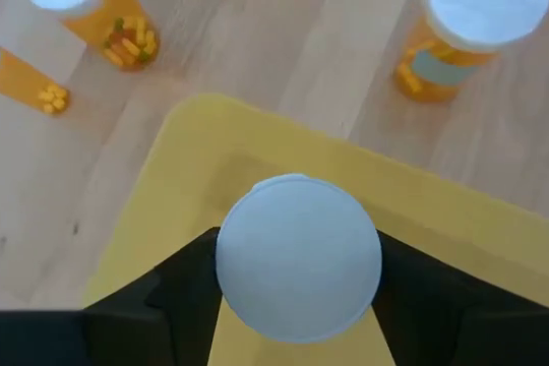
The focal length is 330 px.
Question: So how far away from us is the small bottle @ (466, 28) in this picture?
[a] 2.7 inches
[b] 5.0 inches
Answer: [b] 5.0 inches

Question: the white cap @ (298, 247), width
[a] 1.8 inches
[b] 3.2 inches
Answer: [a] 1.8 inches

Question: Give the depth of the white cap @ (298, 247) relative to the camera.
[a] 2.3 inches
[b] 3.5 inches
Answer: [b] 3.5 inches

